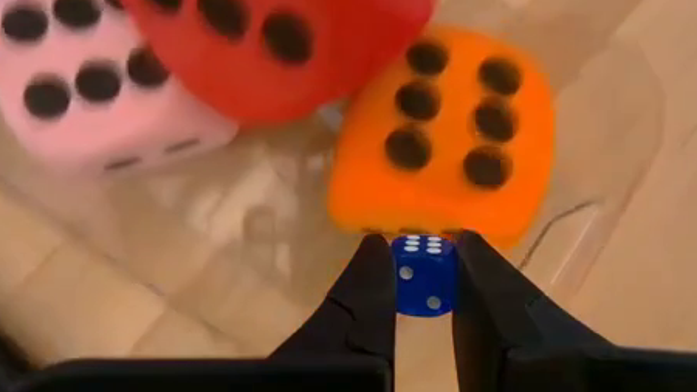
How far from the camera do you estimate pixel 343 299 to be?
7.6cm

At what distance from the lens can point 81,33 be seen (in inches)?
7.87

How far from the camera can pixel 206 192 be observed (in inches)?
11.53

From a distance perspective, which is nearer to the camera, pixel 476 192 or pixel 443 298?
pixel 443 298

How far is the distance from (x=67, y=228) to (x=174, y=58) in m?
0.16

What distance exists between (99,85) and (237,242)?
12.3 centimetres

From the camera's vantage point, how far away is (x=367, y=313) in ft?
0.23

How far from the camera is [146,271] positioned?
0.29 metres

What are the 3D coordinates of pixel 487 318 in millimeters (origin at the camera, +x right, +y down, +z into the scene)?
(19, 17, 71)

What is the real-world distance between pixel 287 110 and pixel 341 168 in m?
0.04

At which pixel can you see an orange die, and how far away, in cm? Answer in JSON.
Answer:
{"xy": [442, 134], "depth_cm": 19.9}

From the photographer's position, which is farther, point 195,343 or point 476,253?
point 195,343

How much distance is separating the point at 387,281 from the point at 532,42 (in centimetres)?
27.1

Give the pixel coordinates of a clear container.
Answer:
[597,152]

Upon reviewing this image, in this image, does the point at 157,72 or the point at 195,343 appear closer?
the point at 157,72

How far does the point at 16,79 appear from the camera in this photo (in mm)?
198

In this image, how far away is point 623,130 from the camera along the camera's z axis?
31.0 cm

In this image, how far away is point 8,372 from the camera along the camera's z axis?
0.27 meters

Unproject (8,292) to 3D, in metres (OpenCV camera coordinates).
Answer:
(-0.191, 0.054, 0.285)

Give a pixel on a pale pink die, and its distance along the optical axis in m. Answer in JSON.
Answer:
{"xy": [89, 64], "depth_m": 0.199}

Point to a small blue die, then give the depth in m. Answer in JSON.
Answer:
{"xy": [425, 273], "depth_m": 0.093}
